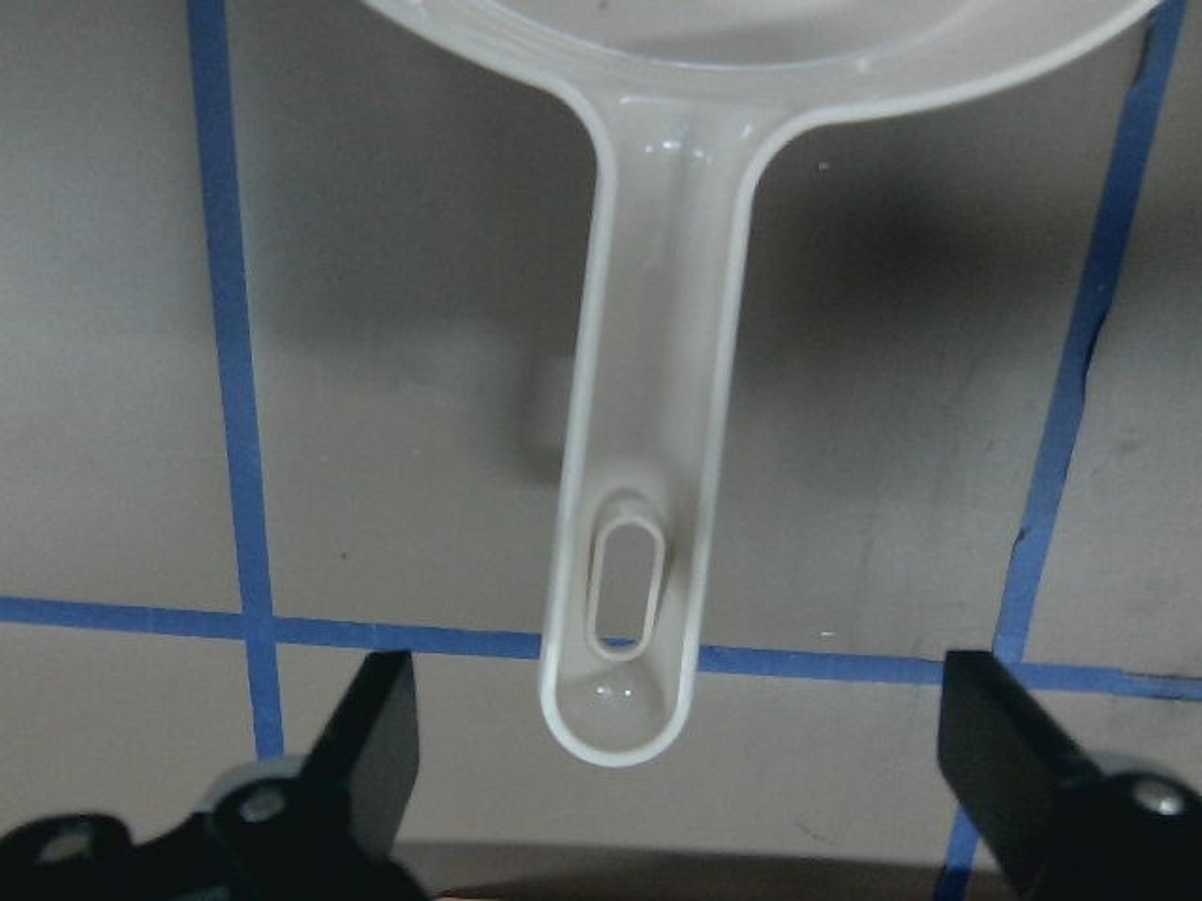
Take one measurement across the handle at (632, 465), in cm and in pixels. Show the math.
Real size ≈ 15.3 cm
Edges: (592, 761), (683, 103)
Size in pixels = sqrt((683 - 592)^2 + (761 - 103)^2) = 664 px
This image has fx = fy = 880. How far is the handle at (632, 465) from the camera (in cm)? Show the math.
Distance from the camera = focal length * real size / size in pixels = 880 * 15.3 / 664 = 20.3 cm
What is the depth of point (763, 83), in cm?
22.0
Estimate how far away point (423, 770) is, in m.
0.30
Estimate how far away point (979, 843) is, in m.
0.30
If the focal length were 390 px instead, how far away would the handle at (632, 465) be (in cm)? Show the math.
Distance from the camera = focal length * real size / size in pixels = 390 * 15.3 / 664 = 9.0 cm
